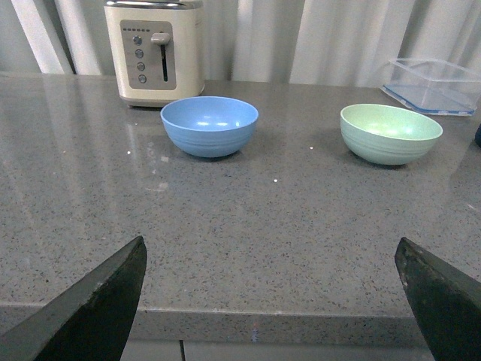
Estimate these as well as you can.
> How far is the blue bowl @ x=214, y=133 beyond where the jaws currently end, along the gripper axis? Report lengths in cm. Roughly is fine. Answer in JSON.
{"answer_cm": 27}
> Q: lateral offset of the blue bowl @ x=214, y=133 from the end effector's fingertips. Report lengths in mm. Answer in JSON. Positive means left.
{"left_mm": 39}
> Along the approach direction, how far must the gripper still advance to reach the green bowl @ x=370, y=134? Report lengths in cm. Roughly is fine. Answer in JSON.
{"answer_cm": 28}
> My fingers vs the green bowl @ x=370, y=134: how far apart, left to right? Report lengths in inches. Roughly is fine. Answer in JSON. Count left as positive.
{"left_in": -6}
